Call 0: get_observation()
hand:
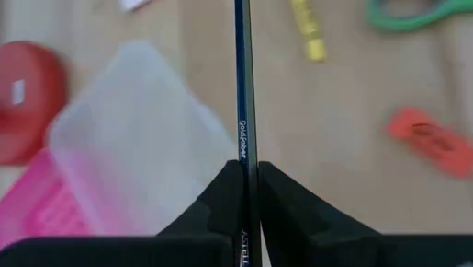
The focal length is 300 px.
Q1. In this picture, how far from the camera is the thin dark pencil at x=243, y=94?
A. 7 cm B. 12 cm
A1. B. 12 cm

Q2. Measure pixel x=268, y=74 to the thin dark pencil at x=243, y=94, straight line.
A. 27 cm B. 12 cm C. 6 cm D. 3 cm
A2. B. 12 cm

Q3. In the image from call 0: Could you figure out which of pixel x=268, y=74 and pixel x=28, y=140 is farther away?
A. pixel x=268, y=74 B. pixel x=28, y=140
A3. B. pixel x=28, y=140

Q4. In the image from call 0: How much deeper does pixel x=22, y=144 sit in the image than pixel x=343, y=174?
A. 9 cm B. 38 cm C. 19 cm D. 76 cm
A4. A. 9 cm

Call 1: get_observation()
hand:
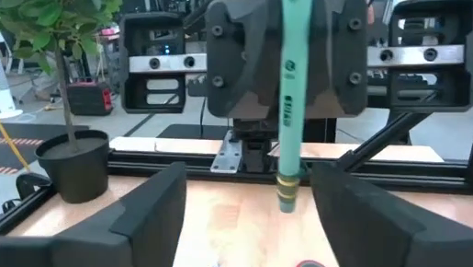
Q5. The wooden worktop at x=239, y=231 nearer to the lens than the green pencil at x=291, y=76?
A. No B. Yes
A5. A. No

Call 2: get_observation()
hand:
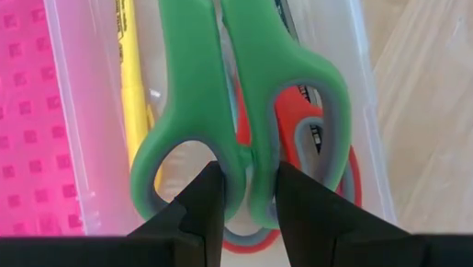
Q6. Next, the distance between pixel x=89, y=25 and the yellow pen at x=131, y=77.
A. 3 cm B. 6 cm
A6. A. 3 cm

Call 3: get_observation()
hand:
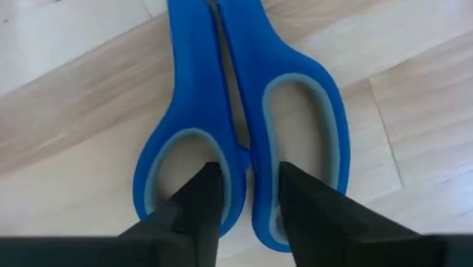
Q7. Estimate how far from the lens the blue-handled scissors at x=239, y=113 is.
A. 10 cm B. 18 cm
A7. A. 10 cm

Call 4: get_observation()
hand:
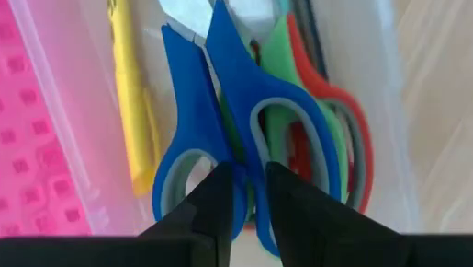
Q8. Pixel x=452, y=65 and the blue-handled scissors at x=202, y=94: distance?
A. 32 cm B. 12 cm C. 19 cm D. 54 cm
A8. B. 12 cm

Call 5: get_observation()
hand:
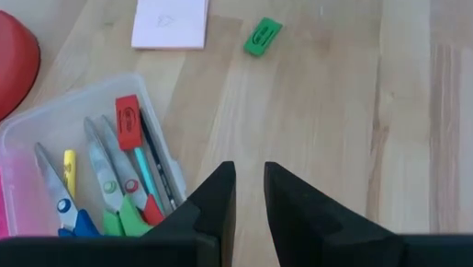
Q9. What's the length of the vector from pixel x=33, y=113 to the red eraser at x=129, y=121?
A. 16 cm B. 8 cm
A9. B. 8 cm

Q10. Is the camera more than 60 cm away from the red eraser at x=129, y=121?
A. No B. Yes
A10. A. No

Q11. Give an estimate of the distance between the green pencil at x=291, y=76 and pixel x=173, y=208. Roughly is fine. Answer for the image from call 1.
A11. 5 cm.

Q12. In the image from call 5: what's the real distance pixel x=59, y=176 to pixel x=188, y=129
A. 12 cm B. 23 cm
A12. A. 12 cm

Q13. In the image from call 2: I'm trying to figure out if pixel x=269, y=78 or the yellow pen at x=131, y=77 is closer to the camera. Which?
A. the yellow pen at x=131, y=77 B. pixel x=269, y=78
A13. B. pixel x=269, y=78

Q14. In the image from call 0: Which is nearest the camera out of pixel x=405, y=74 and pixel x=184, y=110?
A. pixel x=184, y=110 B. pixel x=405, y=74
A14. B. pixel x=405, y=74

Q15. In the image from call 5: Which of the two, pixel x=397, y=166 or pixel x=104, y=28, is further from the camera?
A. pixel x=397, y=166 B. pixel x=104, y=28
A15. B. pixel x=104, y=28

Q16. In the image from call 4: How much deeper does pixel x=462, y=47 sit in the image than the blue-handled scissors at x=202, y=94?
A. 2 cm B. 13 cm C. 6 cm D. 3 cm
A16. D. 3 cm

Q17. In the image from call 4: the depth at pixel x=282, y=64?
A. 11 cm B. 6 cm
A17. A. 11 cm

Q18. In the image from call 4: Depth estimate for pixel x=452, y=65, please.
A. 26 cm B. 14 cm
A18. B. 14 cm

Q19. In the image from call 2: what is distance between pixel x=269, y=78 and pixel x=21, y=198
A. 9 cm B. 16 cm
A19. B. 16 cm

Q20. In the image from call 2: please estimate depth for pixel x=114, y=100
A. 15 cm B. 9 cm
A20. A. 15 cm

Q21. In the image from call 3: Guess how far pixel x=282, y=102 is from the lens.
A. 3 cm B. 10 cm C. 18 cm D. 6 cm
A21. B. 10 cm

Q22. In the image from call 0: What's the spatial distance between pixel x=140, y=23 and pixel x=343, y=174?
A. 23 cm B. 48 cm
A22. A. 23 cm

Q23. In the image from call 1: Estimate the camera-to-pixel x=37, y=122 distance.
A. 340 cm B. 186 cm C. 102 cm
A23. A. 340 cm

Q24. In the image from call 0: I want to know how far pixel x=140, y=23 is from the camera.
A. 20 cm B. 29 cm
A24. B. 29 cm

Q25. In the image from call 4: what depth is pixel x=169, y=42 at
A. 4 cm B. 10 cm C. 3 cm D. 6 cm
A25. B. 10 cm

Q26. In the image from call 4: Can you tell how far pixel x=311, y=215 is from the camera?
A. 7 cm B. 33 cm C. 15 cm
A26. A. 7 cm

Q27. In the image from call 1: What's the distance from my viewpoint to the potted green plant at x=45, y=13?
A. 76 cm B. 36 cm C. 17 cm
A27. B. 36 cm

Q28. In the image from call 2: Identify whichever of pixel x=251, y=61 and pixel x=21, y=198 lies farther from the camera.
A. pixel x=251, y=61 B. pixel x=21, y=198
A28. B. pixel x=21, y=198

